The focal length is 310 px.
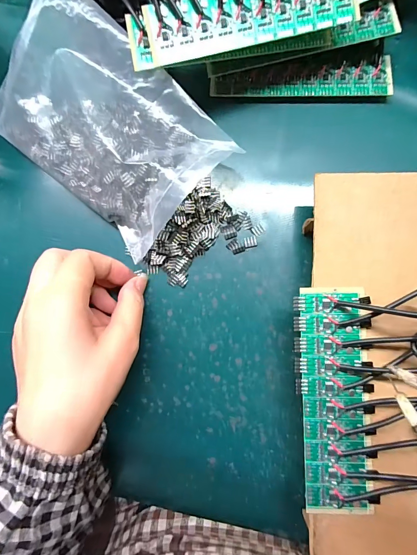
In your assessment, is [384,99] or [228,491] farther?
[384,99]

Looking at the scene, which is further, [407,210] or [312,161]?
[312,161]

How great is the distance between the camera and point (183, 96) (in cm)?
22.9

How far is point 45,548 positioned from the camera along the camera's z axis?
0.171m

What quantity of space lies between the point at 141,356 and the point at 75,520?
0.108m

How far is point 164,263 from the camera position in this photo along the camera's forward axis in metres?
0.246

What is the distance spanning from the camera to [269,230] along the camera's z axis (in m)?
0.246

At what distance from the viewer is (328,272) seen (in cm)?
20.6

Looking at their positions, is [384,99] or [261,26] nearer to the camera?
[261,26]

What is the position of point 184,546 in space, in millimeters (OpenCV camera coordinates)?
(-20, 226, 247)

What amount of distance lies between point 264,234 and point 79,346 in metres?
0.156

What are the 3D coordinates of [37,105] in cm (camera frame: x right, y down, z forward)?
(-13.2, -13.2, 24.8)

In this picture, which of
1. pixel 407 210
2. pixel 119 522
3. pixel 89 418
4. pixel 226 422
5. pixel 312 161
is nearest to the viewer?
pixel 89 418

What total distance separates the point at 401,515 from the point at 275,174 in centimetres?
25.1

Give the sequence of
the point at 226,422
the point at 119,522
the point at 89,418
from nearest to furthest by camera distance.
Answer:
the point at 89,418 → the point at 226,422 → the point at 119,522

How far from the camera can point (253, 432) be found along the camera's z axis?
22.8 centimetres

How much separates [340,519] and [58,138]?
33.3cm

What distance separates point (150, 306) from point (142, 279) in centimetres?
2.2

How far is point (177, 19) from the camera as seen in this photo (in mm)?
216

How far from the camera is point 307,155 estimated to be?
253mm

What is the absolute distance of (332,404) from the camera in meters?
0.193

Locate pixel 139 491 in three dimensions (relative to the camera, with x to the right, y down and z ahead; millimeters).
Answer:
(-53, 164, 227)

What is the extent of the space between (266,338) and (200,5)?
234mm
